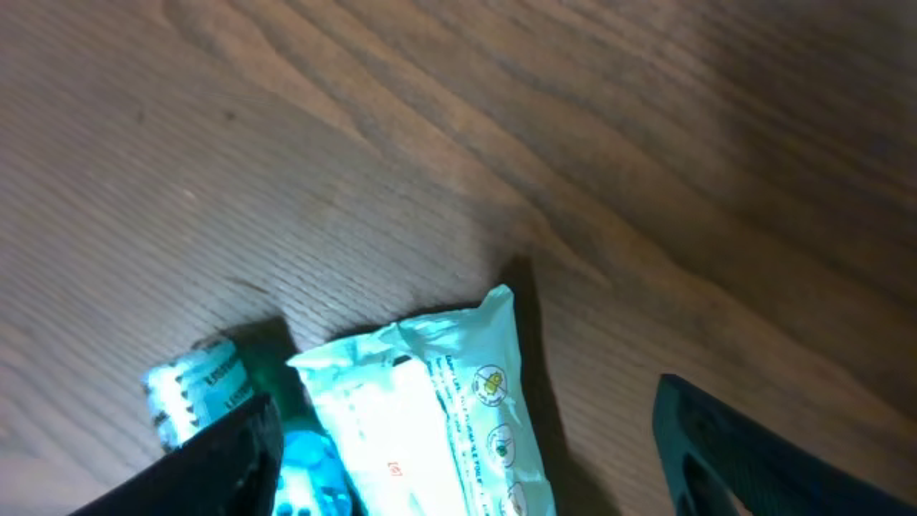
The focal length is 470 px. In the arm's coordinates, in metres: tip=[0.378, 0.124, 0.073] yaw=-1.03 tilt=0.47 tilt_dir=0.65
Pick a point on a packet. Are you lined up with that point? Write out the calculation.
Packet: at (411, 384)
Where the gripper would land: (464, 370)
Gap right in the image ≈ -0.018 m
Gap up in the image ≈ -0.004 m
Image right, in the arm's axes = (cos(yaw), sin(yaw)) = (cos(-1.03), sin(-1.03)) = (0.515, -0.857)
Image up, in the arm's axes = (-sin(yaw), cos(yaw)) = (0.857, 0.515)
Move = gap right × image right + gap up × image up = -0.018 × (0.515, -0.857) + (-0.004) × (0.857, 0.515) = (-0.013, 0.013) m
Target = tip + move = (0.378, 0.124) + (-0.013, 0.013) = (0.365, 0.137) m
Distance to move = √((-0.013)² + 0.013²) = 0.018 m
Lined up (within 0.02 m)? 0.018 < 0.02, so yes
